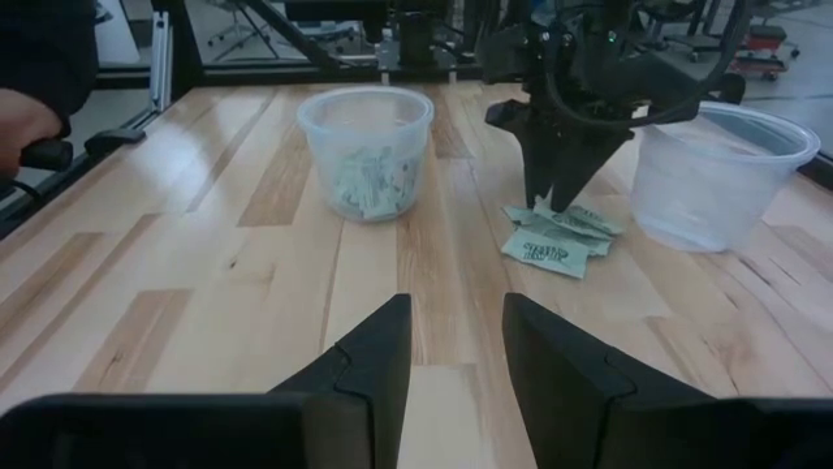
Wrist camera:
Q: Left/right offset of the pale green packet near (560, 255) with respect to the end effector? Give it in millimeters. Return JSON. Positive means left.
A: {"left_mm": -94}
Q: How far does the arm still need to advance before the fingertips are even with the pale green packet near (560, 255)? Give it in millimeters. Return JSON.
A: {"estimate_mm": 192}
